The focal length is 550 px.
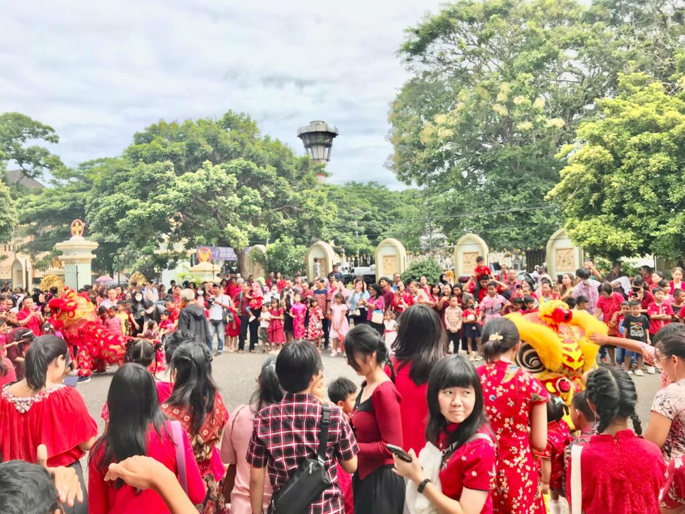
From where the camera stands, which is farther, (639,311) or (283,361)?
(639,311)

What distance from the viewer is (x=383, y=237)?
34.5 metres

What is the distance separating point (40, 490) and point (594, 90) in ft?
91.9

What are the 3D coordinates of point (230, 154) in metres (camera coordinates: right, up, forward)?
(-5.72, 5.20, 27.95)

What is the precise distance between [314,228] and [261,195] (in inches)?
119

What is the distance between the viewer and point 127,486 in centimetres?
218

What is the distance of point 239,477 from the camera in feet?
9.60

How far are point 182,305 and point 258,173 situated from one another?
16847 mm

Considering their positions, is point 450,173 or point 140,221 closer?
point 140,221

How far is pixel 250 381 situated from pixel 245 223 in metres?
16.7

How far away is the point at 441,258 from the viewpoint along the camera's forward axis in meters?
27.7

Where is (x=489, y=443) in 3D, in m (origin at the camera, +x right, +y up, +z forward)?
(0.58, -0.74, 2.17)

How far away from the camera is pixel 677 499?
2381 mm

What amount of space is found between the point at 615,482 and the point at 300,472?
1311 millimetres

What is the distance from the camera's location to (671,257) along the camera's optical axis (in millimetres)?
16266

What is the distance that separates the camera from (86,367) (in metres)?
9.61

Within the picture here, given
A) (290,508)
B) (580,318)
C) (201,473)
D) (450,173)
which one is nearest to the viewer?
(290,508)

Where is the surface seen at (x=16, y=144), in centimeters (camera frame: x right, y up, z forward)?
(-2176, 748, 3656)

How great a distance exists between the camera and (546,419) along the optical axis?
2920 millimetres

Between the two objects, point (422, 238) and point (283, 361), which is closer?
point (283, 361)

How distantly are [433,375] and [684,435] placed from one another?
135 centimetres

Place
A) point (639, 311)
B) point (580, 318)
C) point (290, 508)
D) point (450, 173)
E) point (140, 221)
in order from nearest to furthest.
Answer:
point (290, 508) → point (580, 318) → point (639, 311) → point (140, 221) → point (450, 173)

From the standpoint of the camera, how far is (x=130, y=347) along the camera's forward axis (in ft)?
13.3
